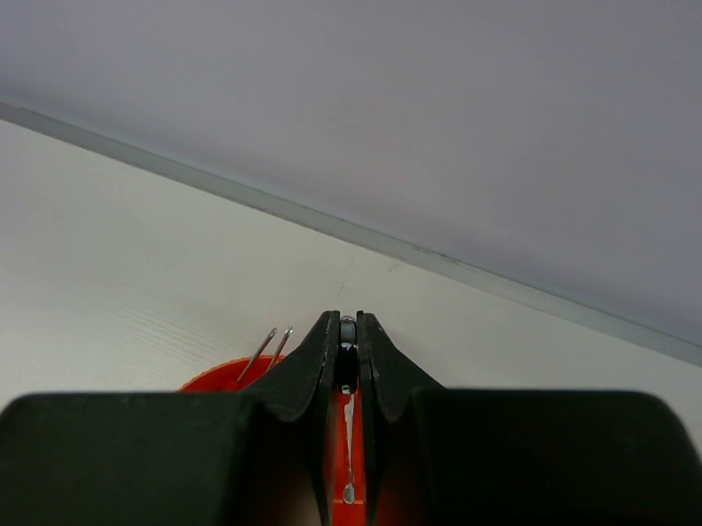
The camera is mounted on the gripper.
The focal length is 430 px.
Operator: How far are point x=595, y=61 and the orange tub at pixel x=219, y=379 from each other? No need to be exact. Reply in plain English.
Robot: roughly 250 millimeters
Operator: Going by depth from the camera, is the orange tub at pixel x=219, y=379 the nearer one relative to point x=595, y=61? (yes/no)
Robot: No
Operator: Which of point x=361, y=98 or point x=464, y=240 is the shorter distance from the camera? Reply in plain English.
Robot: Point x=361, y=98 is in front.
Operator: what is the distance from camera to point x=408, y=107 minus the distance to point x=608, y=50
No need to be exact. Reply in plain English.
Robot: My estimate is 69 millimeters.
